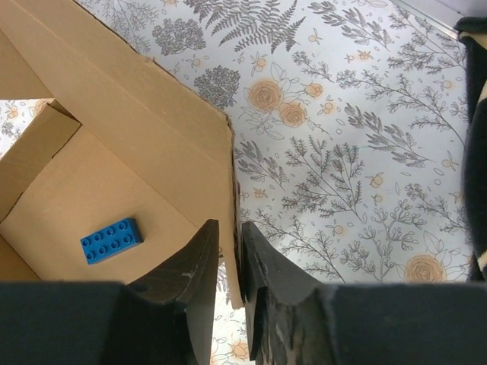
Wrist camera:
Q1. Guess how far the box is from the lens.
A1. 40.7 centimeters.

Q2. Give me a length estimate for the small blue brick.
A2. 6.8 centimeters.

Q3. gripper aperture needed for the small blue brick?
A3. 3.2 centimeters.

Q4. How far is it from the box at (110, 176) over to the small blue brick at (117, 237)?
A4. 7.9 centimeters.

